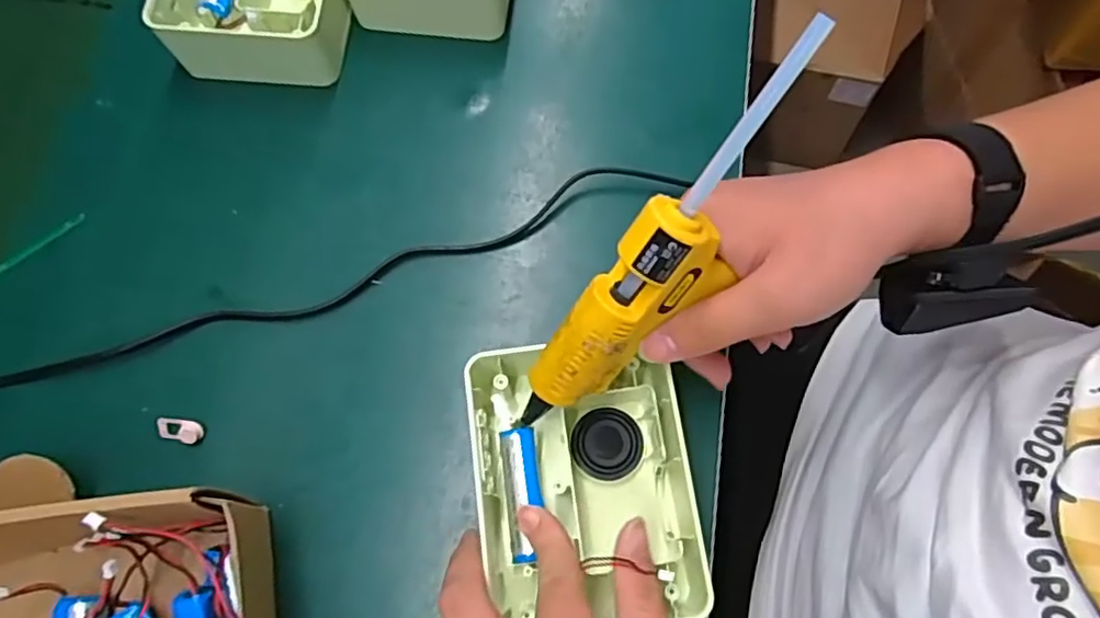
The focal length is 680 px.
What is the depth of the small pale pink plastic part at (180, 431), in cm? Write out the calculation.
Edge pixels: (156, 428), (205, 435)
True span: about 2.7 cm
Apparent span = sqrt((205 - 156)^2 + (435 - 428)^2) = 49 px
Depth = focal length * true span / apparent span = 680 * 2.7 / 49 = 37.5 cm
